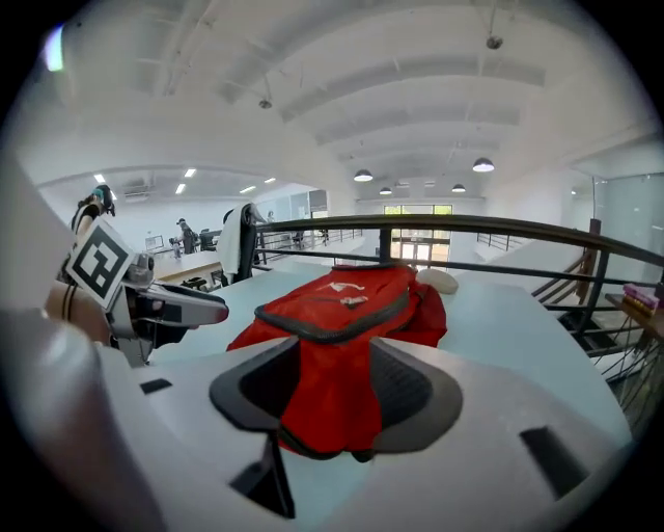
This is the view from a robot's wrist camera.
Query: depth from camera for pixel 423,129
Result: 10.5 feet
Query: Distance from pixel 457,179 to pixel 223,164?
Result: 25.9 feet
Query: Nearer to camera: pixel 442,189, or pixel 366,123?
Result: pixel 366,123
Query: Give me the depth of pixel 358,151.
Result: 15.9 feet
